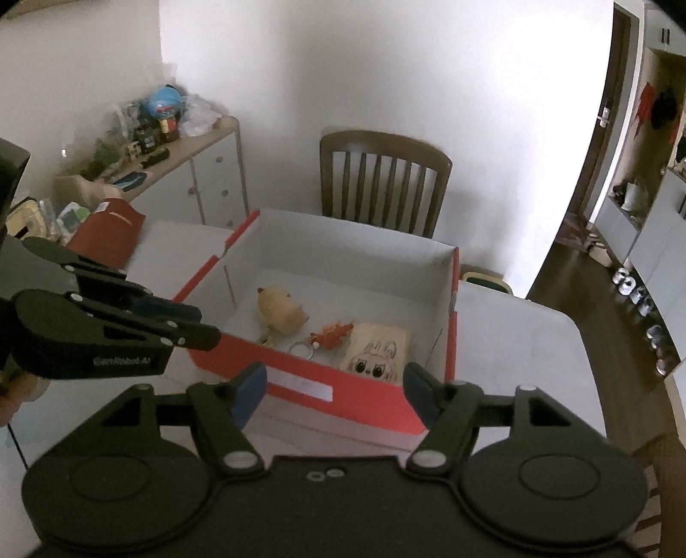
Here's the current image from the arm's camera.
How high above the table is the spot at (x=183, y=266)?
0.0cm.

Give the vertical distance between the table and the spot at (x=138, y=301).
19.1cm.

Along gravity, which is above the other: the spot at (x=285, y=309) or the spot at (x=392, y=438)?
The spot at (x=285, y=309).

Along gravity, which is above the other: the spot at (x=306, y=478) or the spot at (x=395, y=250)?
The spot at (x=306, y=478).

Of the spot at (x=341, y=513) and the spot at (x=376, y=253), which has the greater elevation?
The spot at (x=341, y=513).

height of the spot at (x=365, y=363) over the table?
5.6cm.

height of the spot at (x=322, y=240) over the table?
7.5cm.

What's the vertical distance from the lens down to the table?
32.6cm.

